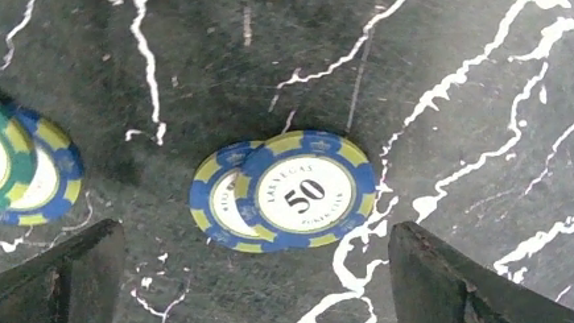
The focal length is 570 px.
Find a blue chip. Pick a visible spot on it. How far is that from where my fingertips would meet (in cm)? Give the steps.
Where the fingertips would meet: at (253, 231), depth ≈ 14.9 cm
Blue chip: at (308, 174), depth ≈ 15.6 cm
Forward = object depth - fingertip depth = 15.6 - 14.9 = 0.7 cm
Right of the fingertips ≈ 1.5 cm
Down from the fingertips ≈ -1.5 cm
Straight-line distance = sqrt(forward^2 + right^2 + down^2) = sqrt(0.7^2 + 1.5^2 + (-1.5)^2) = 2.2 cm
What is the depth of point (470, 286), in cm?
9.6
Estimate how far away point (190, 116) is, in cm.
15.2
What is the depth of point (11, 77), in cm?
14.5
